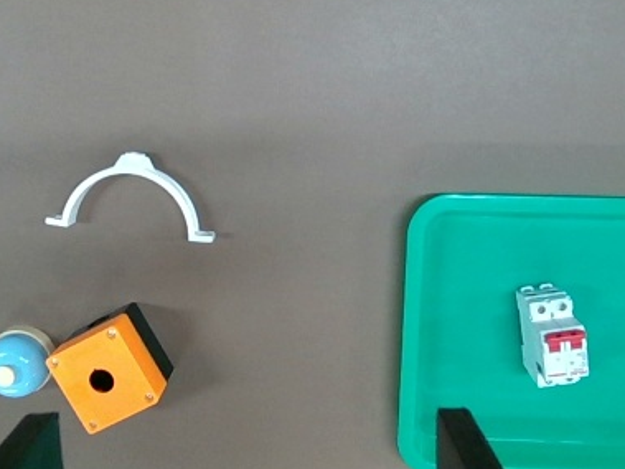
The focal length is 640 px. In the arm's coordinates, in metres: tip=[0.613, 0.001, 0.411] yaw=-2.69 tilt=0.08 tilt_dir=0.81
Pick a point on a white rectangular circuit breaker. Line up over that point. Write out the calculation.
White rectangular circuit breaker: pixel (553, 334)
Where the gripper would land: (307, 190)
Error right in the image ≈ 0.202 m
Error up in the image ≈ -0.111 m
Image right, in the arm's axes = (cos(yaw), sin(yaw)) = (cos(-2.69), sin(-2.69)) = (-0.900, -0.436)
Image up, in the arm's axes = (-sin(yaw), cos(yaw)) = (0.436, -0.900)
Move = error right × image right + error up × image up = 0.202 × (-0.900, -0.436) + (-0.111) × (0.436, -0.900) = (-0.230, 0.012) m
New position = tip + move = (0.613, 0.001) + (-0.230, 0.012) = (0.383, 0.013) m
Length of the move = √((-0.230)² + 0.012²) = 0.230 m
Lined up already (within 0.02 m)? 0.230 ≥ 0.02, so no
